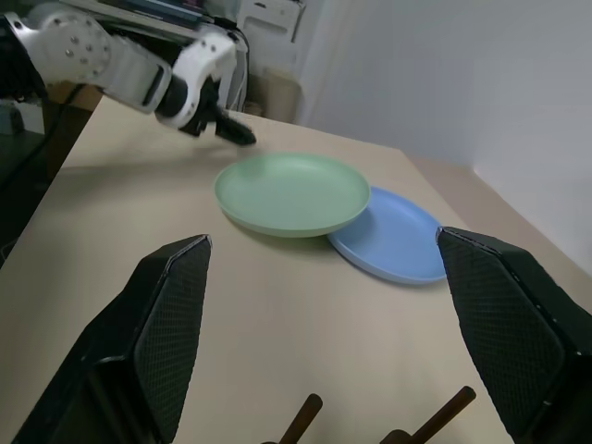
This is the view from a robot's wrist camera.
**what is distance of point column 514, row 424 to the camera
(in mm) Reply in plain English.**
Seen from the camera, point column 514, row 424 lies at a depth of 69 mm.

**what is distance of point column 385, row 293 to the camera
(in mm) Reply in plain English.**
Seen from the camera, point column 385, row 293 lies at a depth of 392 mm.

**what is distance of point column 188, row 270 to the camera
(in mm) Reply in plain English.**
Seen from the camera, point column 188, row 270 lies at a depth of 82 mm.

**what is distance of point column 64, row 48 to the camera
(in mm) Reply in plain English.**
Seen from the camera, point column 64, row 48 lies at a depth of 313 mm.

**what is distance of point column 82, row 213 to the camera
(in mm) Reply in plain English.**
Seen from the camera, point column 82, row 213 lies at a depth of 357 mm.

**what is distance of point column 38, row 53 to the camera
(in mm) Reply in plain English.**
Seen from the camera, point column 38, row 53 lies at a depth of 303 mm.

